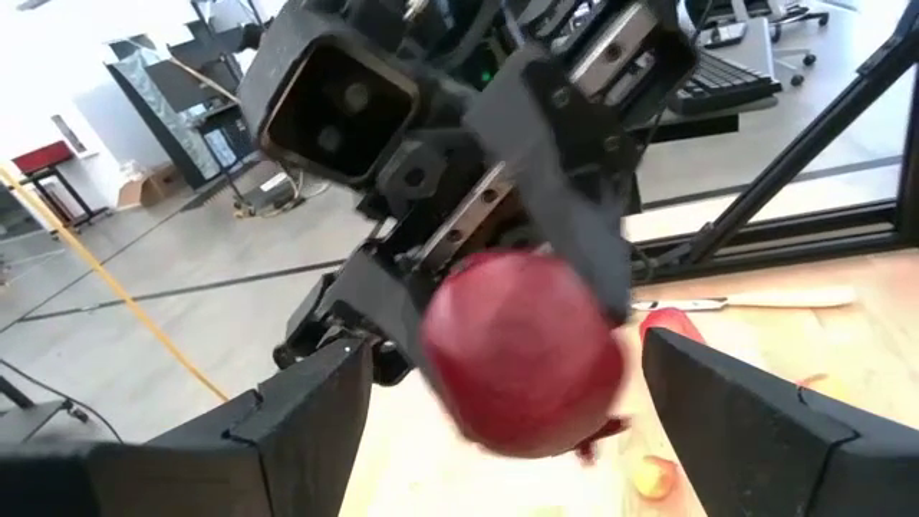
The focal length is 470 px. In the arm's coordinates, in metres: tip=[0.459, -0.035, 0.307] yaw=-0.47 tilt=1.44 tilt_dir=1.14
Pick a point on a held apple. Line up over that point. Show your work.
Held apple: pixel (524, 352)
Going straight down, the gripper lands at: (506, 344)
Error right in the picture ≈ 0.005 m
Error up in the picture ≈ -0.017 m
Picture right, in the arm's axes = (cos(yaw), sin(yaw)) = (cos(-0.47), sin(-0.47)) = (0.892, -0.453)
Picture up, in the arm's axes = (-sin(yaw), cos(yaw)) = (0.453, 0.892)
Move = error right × picture right + error up × picture up = 0.005 × (0.892, -0.453) + (-0.017) × (0.453, 0.892) = (-0.003, -0.017) m
Target = tip + move = (0.459, -0.035) + (-0.003, -0.017) = (0.456, -0.052) m
Length of the move = √((-0.003)² + (-0.017)²) = 0.017 m
Already lined up (within 0.02 m)? 0.017 < 0.02, so yes
